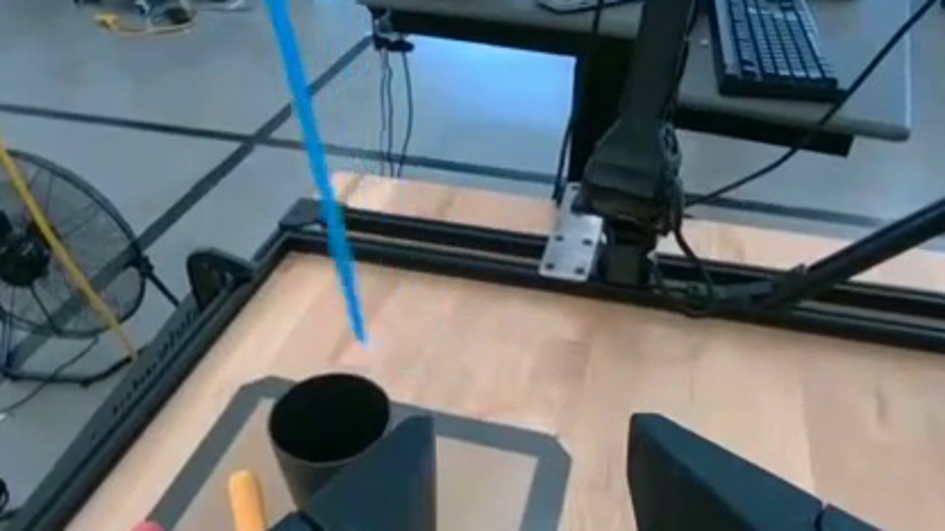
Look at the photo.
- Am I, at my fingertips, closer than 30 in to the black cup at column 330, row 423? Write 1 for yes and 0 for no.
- 1
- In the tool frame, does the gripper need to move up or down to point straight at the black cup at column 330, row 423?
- down
